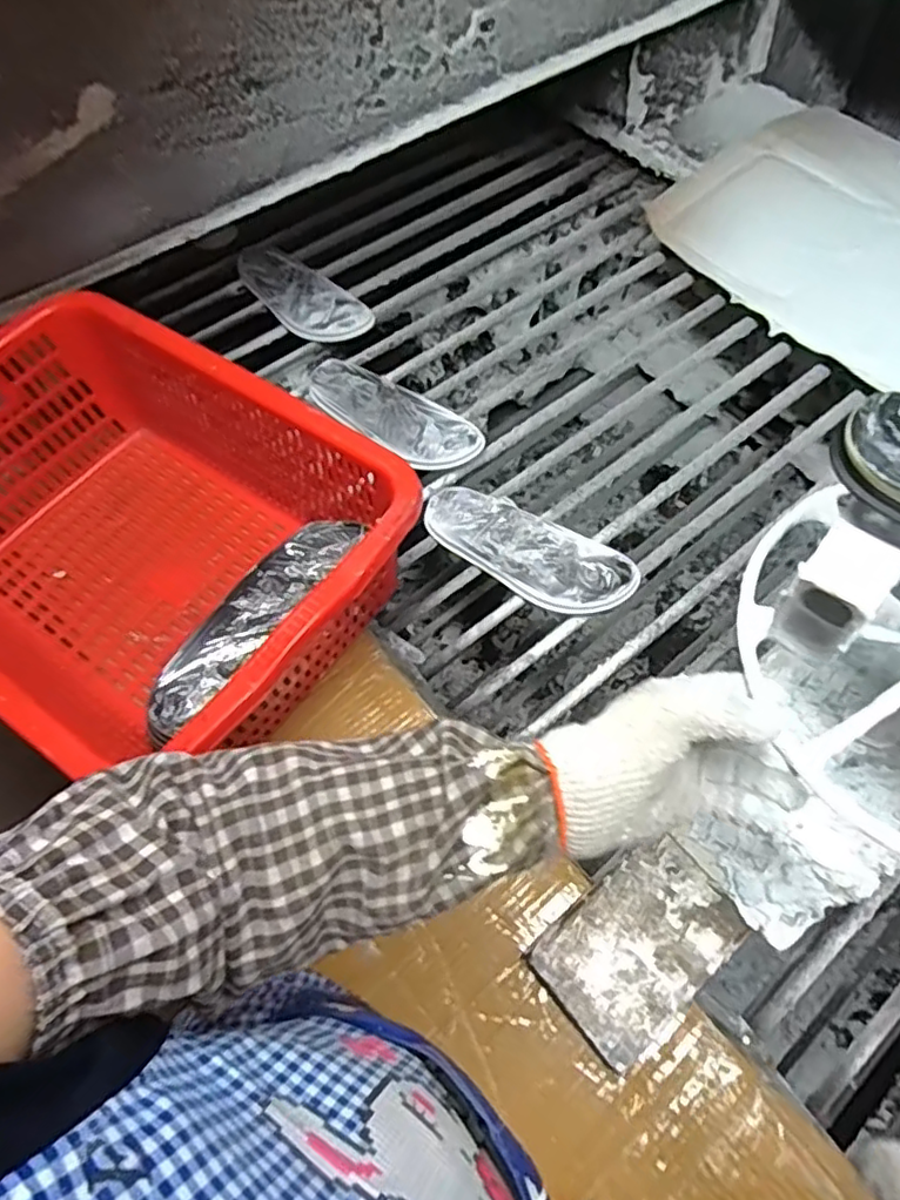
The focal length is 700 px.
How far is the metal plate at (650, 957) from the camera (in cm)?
57.9
